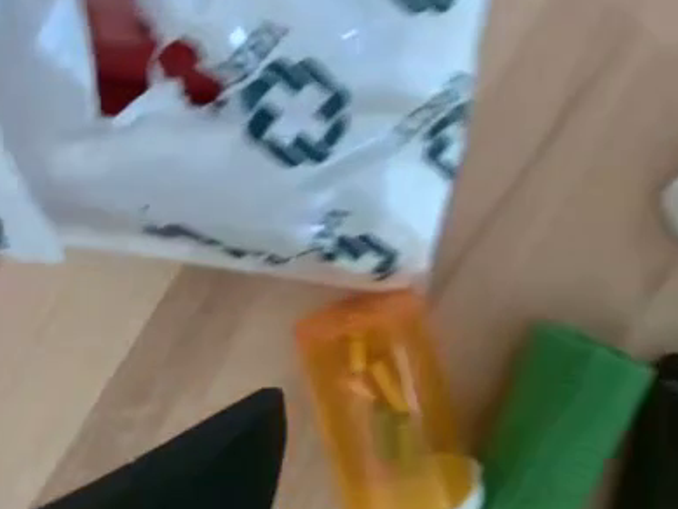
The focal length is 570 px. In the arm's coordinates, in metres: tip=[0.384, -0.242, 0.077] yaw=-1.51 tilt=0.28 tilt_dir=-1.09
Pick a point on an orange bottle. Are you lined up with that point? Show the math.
Orange bottle: at (384, 426)
Spot straight below the gripper: (398, 325)
Error right in the picture ~ -0.007 m
Error up in the picture ~ -0.027 m
Picture right, in the arm's axes = (cos(yaw), sin(yaw)) = (cos(-1.51), sin(-1.51)) = (0.061, -0.998)
Picture up, in the arm's axes = (-sin(yaw), cos(yaw)) = (0.998, 0.061)
Move = error right * picture right + error up * picture up = -0.007 * (0.061, -0.998) + (-0.027) * (0.998, 0.061) = (-0.027, 0.005) m
Goal = tip + move = (0.384, -0.242) + (-0.027, 0.005) = (0.357, -0.237) m
Length of the move = sqrt((-0.027)**2 + 0.005**2) = 0.027 m
Lined up (within 0.02 m)? 0.027 >= 0.02, so no
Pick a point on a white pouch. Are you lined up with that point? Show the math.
White pouch: at (227, 126)
Spot straight below the gripper: (398, 325)
Error right in the picture ~ -0.043 m
Error up in the picture ~ 0.054 m
Picture right, in the arm's axes = (cos(yaw), sin(yaw)) = (cos(-1.51), sin(-1.51)) = (0.061, -0.998)
Picture up, in the arm's axes = (-sin(yaw), cos(yaw)) = (0.998, 0.061)
Move = error right * picture right + error up * picture up = -0.043 * (0.061, -0.998) + 0.054 * (0.998, 0.061) = (0.051, 0.046) m
Goal = tip + move = (0.384, -0.242) + (0.051, 0.046) = (0.435, -0.196) m
Length of the move = sqrt(0.051**2 + 0.046**2) = 0.069 m
Lined up (within 0.02 m)? 0.069 >= 0.02, so no
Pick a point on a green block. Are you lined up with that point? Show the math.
Green block: at (537, 464)
Spot straight below the gripper: (398, 325)
Error right in the picture ~ 0.041 m
Error up in the picture ~ -0.046 m
Picture right, in the arm's axes = (cos(yaw), sin(yaw)) = (cos(-1.51), sin(-1.51)) = (0.061, -0.998)
Picture up, in the arm's axes = (-sin(yaw), cos(yaw)) = (0.998, 0.061)
Move = error right * picture right + error up * picture up = 0.041 * (0.061, -0.998) + (-0.046) * (0.998, 0.061) = (-0.043, -0.044) m
Goal = tip + move = (0.384, -0.242) + (-0.043, -0.044) = (0.341, -0.286) m
Length of the move = sqrt((-0.043)**2 + (-0.044)**2) = 0.062 m
Lined up (within 0.02 m)? 0.062 >= 0.02, so no
